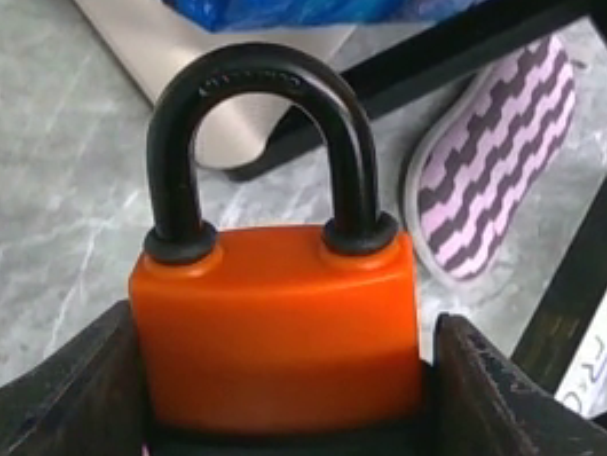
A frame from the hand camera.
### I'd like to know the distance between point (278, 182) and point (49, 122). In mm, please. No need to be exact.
109 millimeters.

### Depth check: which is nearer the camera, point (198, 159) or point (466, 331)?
Point (466, 331).

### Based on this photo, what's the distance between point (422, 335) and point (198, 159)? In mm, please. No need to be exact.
187 millimeters.

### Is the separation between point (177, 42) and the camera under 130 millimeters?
Nope.

